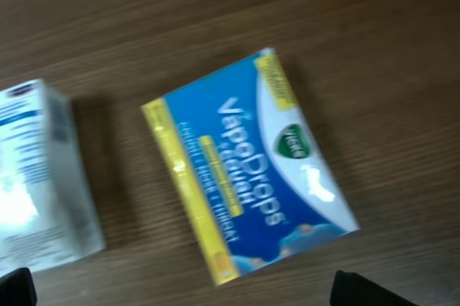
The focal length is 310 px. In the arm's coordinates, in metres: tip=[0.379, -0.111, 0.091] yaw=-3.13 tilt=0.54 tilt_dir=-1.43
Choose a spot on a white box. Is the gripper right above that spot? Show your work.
White box: pixel (1, 151)
Going straight down, the gripper lands at: (202, 248)
Offset right in the picture ≈ -0.113 m
Offset up in the picture ≈ 0.052 m
Picture right, in the arm's axes = (cos(yaw), sin(yaw)) = (cos(-3.13), sin(-3.13)) = (-1.000, -0.012)
Picture up, in the arm's axes = (-sin(yaw), cos(yaw)) = (0.012, -1.000)
Move = offset right · picture right + offset up · picture up = -0.113 · (-1.000, -0.012) + 0.052 · (0.012, -1.000) = (0.114, -0.051) m
Goal = tip + move = (0.379, -0.111) + (0.114, -0.051) = (0.493, -0.162) m
Distance to move = √(0.114² + (-0.051)²) = 0.125 m
Lined up (within 0.02 m)? 0.125 ≥ 0.02, so no
